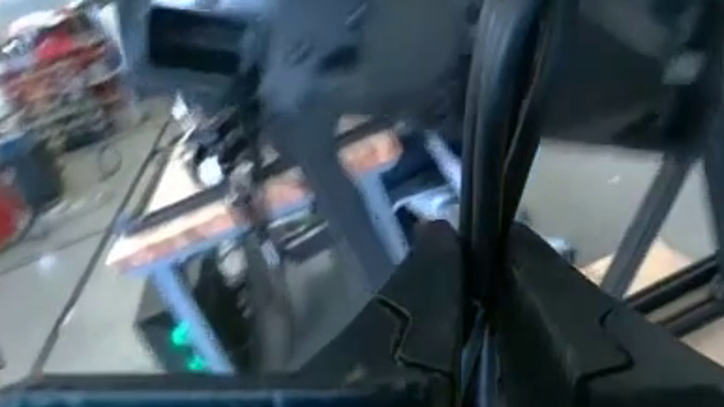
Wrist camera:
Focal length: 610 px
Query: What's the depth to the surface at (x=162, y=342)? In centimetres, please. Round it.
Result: Around 226 cm.
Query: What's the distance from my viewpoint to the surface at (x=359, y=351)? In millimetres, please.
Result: Approximately 65 mm.
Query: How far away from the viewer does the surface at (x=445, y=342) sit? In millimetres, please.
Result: The depth is 66 mm.
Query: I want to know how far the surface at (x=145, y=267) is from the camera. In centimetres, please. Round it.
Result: Maybe 174 cm.
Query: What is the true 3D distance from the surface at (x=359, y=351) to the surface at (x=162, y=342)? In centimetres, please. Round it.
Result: I'd say 235 cm.
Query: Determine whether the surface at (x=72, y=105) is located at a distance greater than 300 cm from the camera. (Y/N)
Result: Y
